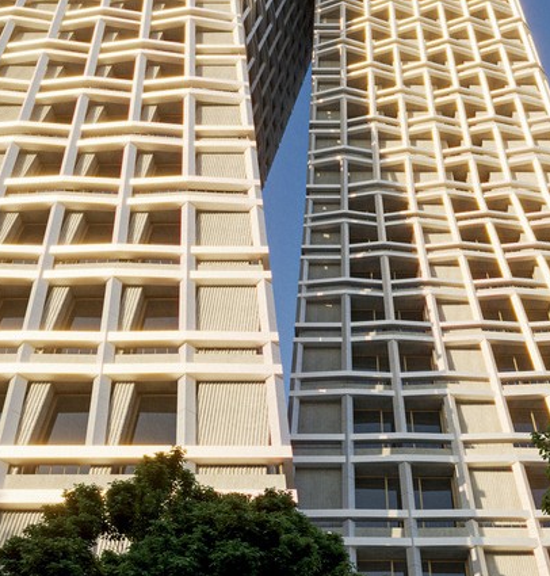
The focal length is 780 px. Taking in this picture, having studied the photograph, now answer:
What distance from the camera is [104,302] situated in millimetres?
20719

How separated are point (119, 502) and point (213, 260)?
11.3m

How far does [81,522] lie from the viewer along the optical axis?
10950 millimetres

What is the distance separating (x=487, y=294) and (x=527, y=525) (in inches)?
399

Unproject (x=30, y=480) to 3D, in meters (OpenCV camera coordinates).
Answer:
(-5.07, 3.99, 16.98)

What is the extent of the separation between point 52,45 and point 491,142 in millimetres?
20954

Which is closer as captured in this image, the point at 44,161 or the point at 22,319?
the point at 22,319

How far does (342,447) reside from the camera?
80.9 ft

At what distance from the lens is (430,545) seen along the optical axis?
21.6 metres

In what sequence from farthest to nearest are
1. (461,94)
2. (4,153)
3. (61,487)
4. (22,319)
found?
(461,94)
(4,153)
(22,319)
(61,487)

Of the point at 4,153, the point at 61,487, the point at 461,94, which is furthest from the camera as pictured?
the point at 461,94

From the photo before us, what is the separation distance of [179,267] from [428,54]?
2776cm

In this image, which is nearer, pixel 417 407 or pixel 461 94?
pixel 417 407

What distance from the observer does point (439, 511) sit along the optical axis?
72.5 ft

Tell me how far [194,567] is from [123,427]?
9.41 metres

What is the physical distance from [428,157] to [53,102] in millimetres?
17623

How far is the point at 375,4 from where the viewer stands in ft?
153

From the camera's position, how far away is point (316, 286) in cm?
3103

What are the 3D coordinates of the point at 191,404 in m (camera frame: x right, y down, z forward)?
(-1.88, 2.66, 18.28)

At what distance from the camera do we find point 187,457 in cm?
1713

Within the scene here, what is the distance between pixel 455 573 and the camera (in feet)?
70.9

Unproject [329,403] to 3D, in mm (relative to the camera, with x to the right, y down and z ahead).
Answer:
(1897, 3881, 26531)

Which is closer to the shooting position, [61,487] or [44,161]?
[61,487]
